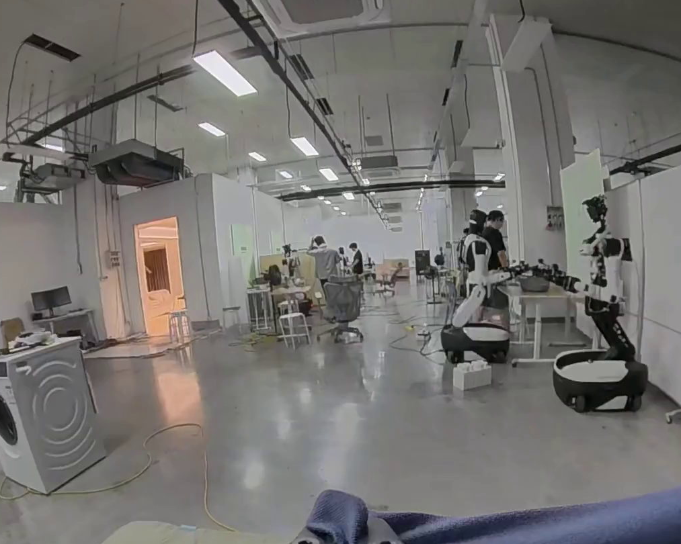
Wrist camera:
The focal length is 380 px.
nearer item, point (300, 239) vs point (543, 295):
point (543, 295)
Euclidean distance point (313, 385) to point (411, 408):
1.12 metres
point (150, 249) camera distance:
7.16 metres
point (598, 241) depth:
2.24 metres
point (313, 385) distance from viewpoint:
3.51 metres
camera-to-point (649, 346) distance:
2.52 metres
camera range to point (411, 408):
2.72 metres
